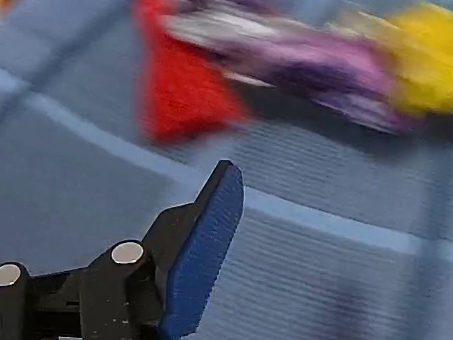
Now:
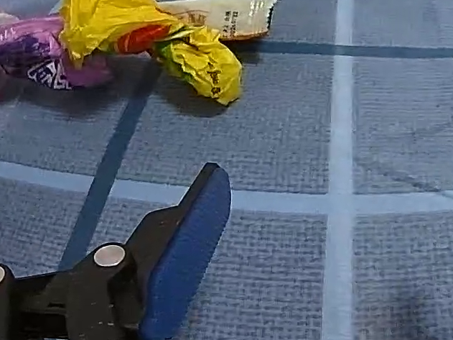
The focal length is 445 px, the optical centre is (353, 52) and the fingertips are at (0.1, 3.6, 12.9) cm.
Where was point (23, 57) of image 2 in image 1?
[325, 82]
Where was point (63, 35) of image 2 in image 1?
[403, 75]
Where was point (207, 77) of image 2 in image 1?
out of view
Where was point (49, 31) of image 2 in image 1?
[359, 57]
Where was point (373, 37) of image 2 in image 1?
out of view
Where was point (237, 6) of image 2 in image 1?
out of view
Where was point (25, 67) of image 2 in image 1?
[314, 90]
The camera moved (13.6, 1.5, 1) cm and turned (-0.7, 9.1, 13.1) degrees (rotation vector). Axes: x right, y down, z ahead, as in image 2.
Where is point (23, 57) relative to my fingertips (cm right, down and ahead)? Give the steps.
In image 1: (325, 82)
Lens distortion: too large to triangulate
Depth by eye ≈ 19.0 cm
Right of the camera ≈ -17.7 cm
Down from the camera ≈ 0.3 cm
Offset = (right, down, depth) - fingertips = (-17.7, 0.3, 19.0) - (0.1, 3.6, 12.9) = (-17.8, -3.3, 6.1) cm
Between the fingers? no
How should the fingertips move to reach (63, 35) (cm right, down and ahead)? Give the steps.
In image 1: (403, 75)
Lens distortion: too large to triangulate
Depth by eye ≈ 18.2 cm
Right of the camera ≈ -14.0 cm
Down from the camera ≈ -0.8 cm
Offset = (right, down, depth) - fingertips = (-14.0, -0.8, 18.2) - (0.1, 3.6, 12.9) = (-14.1, -4.4, 5.3) cm
Between the fingers? no
